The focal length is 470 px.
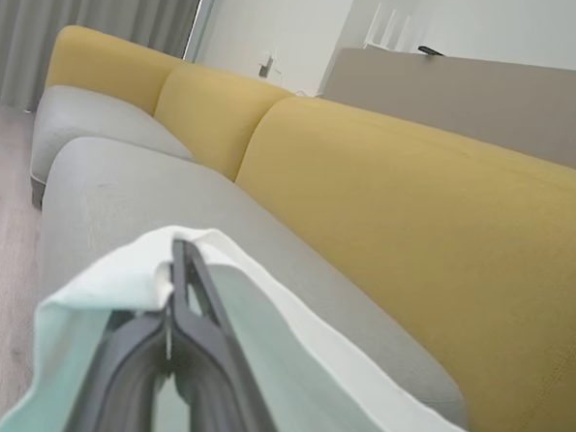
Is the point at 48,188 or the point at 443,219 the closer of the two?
the point at 443,219

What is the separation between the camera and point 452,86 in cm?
138.7

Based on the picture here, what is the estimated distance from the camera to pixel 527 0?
1574mm

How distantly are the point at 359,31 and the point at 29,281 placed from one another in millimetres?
1468

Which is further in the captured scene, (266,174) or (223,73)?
(223,73)

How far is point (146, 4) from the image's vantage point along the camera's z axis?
314.5 centimetres

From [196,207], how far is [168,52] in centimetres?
270.1

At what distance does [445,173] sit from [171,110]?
1645 mm

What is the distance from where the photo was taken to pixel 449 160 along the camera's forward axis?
3.215ft

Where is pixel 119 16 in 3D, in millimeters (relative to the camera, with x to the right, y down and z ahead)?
(-1140, -1384, 3083)

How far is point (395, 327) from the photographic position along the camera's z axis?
84.5 centimetres

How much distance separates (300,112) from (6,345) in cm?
101.5

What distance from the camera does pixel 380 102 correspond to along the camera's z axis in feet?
5.277

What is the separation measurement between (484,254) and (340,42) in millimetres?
1230

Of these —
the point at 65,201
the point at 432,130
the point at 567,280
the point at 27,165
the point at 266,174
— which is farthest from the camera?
the point at 27,165

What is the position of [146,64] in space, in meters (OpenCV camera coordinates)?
(-0.756, -0.829, 2.469)

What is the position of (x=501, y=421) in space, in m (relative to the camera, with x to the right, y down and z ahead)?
(0.303, 0.300, 0.771)

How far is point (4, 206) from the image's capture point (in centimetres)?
142.8

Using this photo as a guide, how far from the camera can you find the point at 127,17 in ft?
10.212

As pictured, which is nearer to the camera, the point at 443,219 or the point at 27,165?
the point at 443,219

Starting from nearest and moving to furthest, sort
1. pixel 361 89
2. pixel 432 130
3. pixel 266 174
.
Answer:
pixel 432 130 → pixel 266 174 → pixel 361 89

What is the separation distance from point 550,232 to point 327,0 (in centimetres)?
147.2

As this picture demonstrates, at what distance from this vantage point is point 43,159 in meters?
1.471
